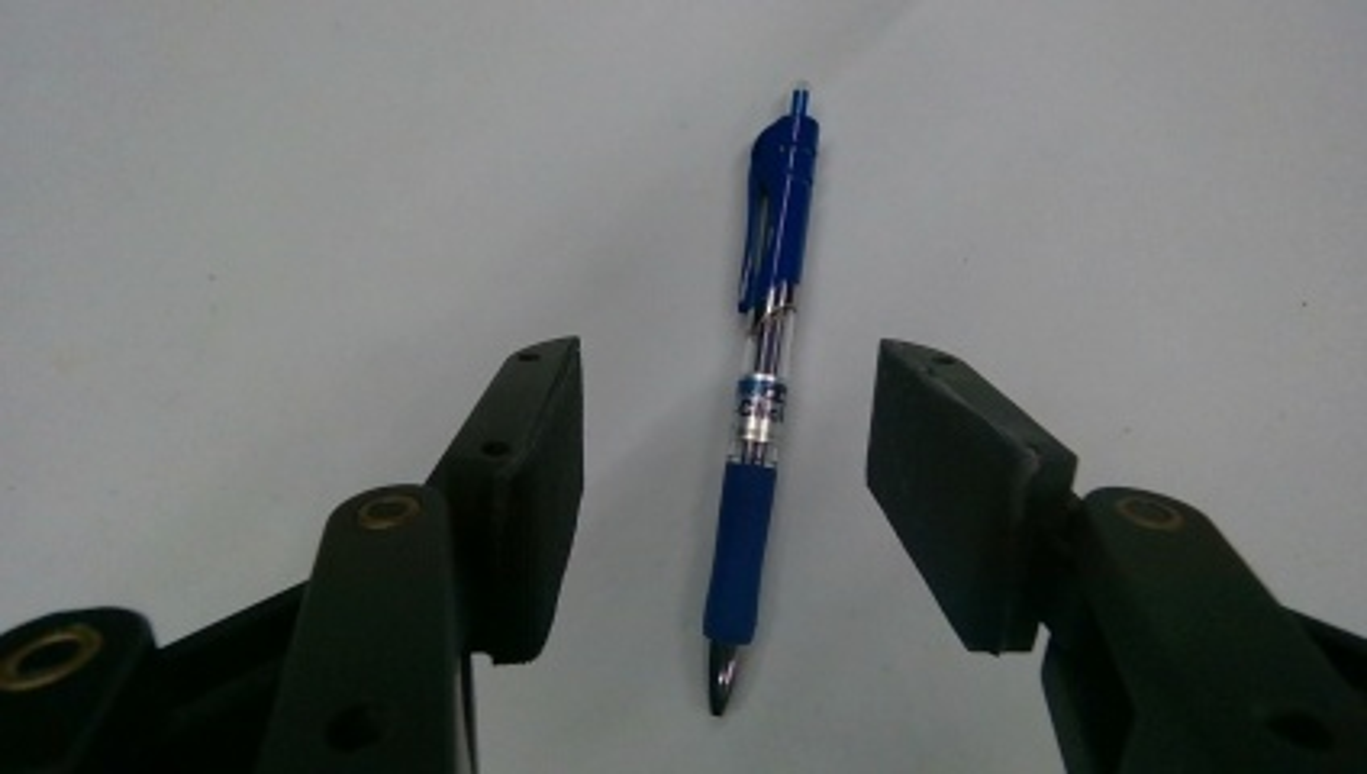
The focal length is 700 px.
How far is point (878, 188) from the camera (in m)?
0.176
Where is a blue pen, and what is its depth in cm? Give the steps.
Position in the image: (785, 143)
Endpoints: (717, 714), (788, 119)
Span in pixels = sqrt((788 - 717)^2 + (714 - 119)^2) = 599 px
True span ≈ 13.9 cm
Depth = focal length * true span / span in pixels = 700 * 13.9 / 599 = 16.2 cm
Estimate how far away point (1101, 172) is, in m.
0.173
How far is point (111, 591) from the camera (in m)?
0.171
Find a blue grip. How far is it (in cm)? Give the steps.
Position in the image: (746, 488)
Endpoints: (726, 643), (752, 465)
Span in pixels = sqrt((752 - 726)^2 + (643 - 465)^2) = 180 px
True span ≈ 3.9 cm
Depth = focal length * true span / span in pixels = 700 * 3.9 / 180 = 15.2 cm
